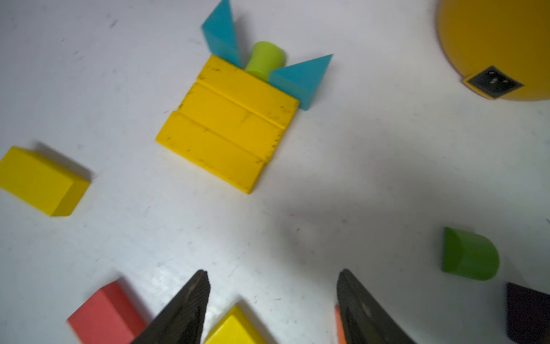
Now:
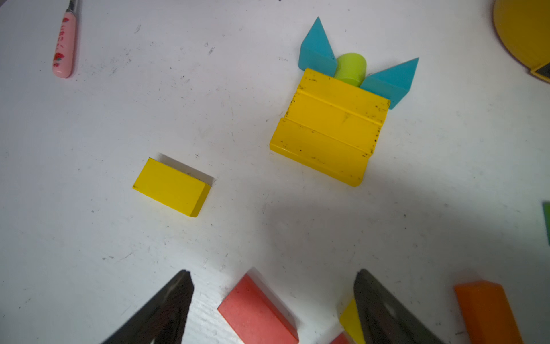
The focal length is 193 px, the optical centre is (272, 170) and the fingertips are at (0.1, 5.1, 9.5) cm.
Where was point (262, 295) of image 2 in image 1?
[127, 305]
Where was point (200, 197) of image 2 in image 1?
[66, 196]
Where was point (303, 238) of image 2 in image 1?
[184, 246]
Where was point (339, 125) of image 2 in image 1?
[236, 124]
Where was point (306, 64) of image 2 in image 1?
[215, 50]
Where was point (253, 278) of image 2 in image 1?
[123, 286]
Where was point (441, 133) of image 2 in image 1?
[354, 141]
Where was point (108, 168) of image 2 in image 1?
out of view
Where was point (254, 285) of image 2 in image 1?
[121, 294]
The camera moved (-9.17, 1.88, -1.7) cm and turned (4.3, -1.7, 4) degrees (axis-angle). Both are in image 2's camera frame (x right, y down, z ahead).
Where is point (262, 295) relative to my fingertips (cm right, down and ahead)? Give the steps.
In image 1: (127, 305)
Lens distortion: small
With the camera's turn undone = (127, 305) rotated by (-4.3, 1.7, -4) degrees = (138, 335)
Shift in x = 138 - 262 = -124 px
Pixels from centre = 138 - 272 = -134 px
Depth = (focal length * move right - pixels from centre * move ahead) / shift = (193 * (-9.17) - (-134) * (-1.7)) / (-124) = (-1769.81 - 227.8) / (-124) = -1997.61 / (-124) = 16.1 cm
Right of the camera ~ -0.9 cm
Down from the camera ~ 9.7 cm
From the fingertips = (right, down, depth) - fingertips = (-0.9, 9.7, 16.1) - (0.1, 5.1, 9.5) = (-1.0, 4.6, 6.6) cm
Between the fingers? no
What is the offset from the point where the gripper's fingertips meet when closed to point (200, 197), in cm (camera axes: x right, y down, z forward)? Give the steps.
In image 1: (66, 196)
Lens distortion: small
With the camera's turn undone = (66, 196) rotated by (-4.3, 1.7, -4) degrees = (78, 224)
Shift in x = 78 - 200 = -122 px
Pixels from centre = 78 - 272 = -194 px
Depth = (focal length * move right - pixels from centre * move ahead) / shift = (193 * (-9.17) - (-194) * (-1.7)) / (-122) = (-1769.81 - 329.8) / (-122) = -2099.61 / (-122) = 17.2 cm
Right of the camera ~ -6.5 cm
Down from the camera ~ 2.2 cm
From the fingertips = (right, down, depth) - fingertips = (-6.5, 2.2, 17.2) - (0.1, 5.1, 9.5) = (-6.6, -2.9, 7.7) cm
Between the fingers? no
